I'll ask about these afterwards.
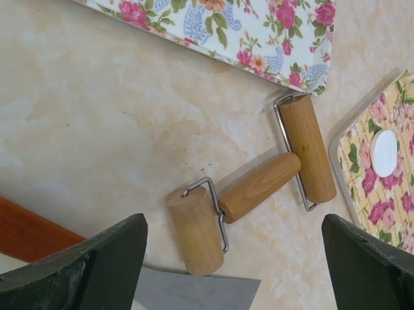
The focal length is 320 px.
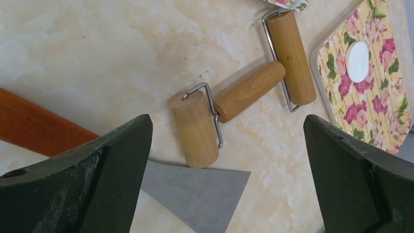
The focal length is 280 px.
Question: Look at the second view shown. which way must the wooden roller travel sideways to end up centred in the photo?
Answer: left

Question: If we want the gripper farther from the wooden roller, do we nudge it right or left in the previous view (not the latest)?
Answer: left

